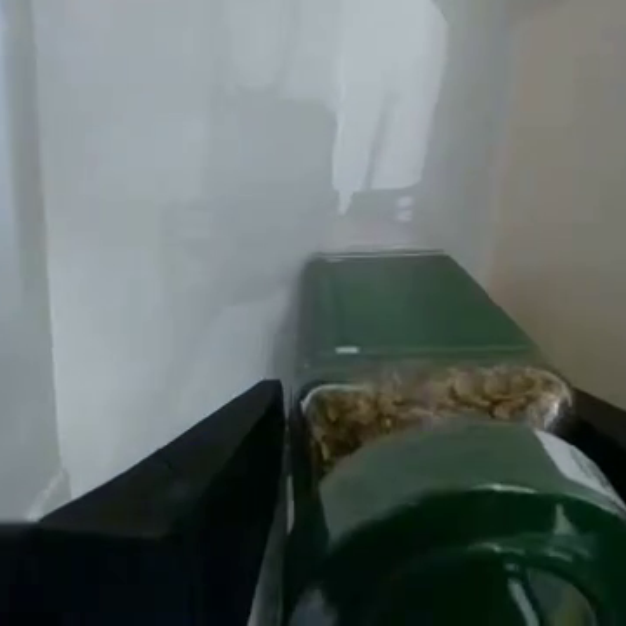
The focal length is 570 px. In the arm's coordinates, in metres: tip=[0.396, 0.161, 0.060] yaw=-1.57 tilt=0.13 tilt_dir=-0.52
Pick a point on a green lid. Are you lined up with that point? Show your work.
Green lid: at (470, 520)
Spot straight below the gripper: (405, 408)
Gap right in the image: about -0.001 m
Gap up in the image: about 0.008 m, after correcting for the viewing angle (in raw pixels, the point is below the landing spot)
Image right, in the arm's axes = (cos(yaw), sin(yaw)) = (cos(-1.57), sin(-1.57)) = (0.001, -1.000)
Image up, in the arm's axes = (-sin(yaw), cos(yaw)) = (1.000, 0.001)
Move = gap right * image right + gap up * image up = -0.001 * (0.001, -1.000) + 0.008 * (1.000, 0.001) = (0.008, 0.001) m
New position = tip + move = (0.396, 0.161) + (0.008, 0.001) = (0.404, 0.162) m
Distance to move = sqrt(0.008^2 + 0.001^2) = 0.008 m
Lined up (within 0.02 m)? 0.008 < 0.02, so yes
